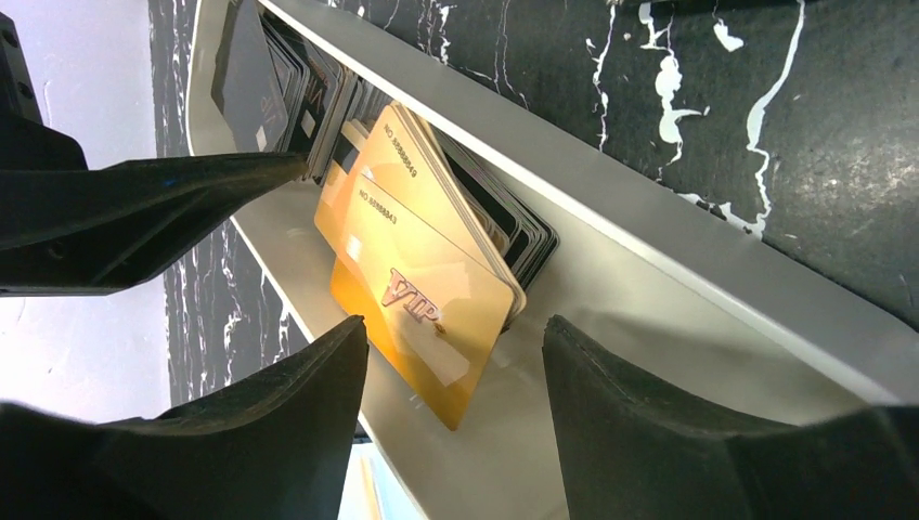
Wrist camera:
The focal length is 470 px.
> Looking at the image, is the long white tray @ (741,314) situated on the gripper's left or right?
Right.
